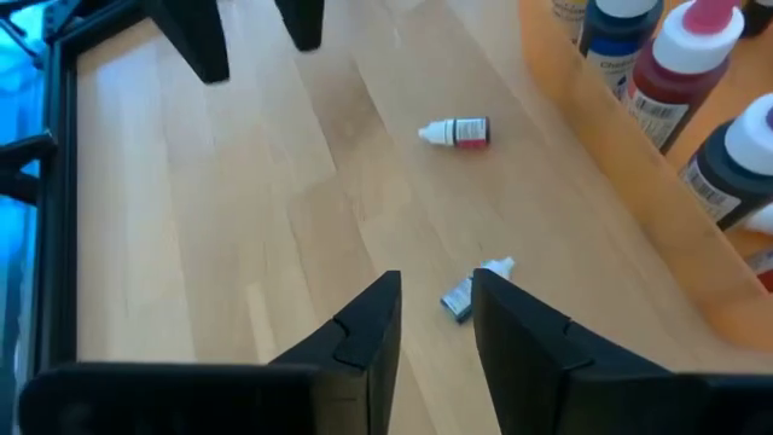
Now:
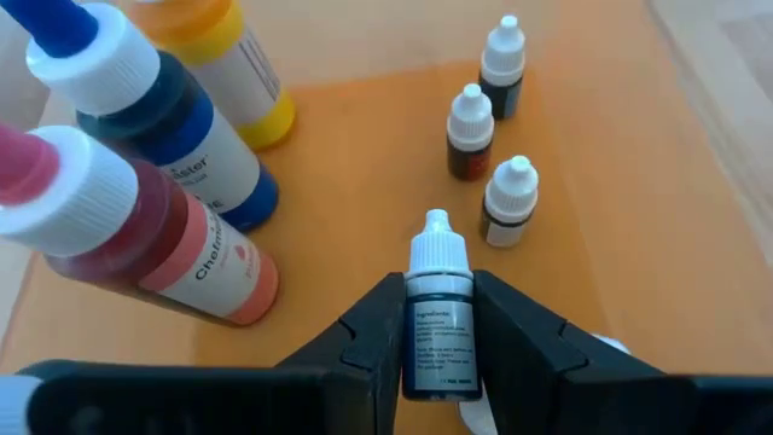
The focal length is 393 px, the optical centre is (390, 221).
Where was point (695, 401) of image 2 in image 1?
on the gripper
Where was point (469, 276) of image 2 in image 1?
on the gripper
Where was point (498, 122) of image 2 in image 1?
out of view
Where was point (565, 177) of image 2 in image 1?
out of view
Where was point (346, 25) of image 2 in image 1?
out of view
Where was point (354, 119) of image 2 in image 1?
hidden
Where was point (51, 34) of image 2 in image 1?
out of view
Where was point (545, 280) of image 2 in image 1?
out of view
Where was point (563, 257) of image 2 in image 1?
out of view
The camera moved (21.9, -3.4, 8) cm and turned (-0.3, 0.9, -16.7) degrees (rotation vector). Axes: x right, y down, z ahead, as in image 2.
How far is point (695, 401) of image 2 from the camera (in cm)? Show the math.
Same point in image 1: it moves with the camera, so can't triangulate
Estimated depth ≈ 3.4 cm
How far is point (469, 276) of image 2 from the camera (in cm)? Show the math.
Same point in image 1: it moves with the camera, so can't triangulate
Estimated depth ≈ 9.6 cm
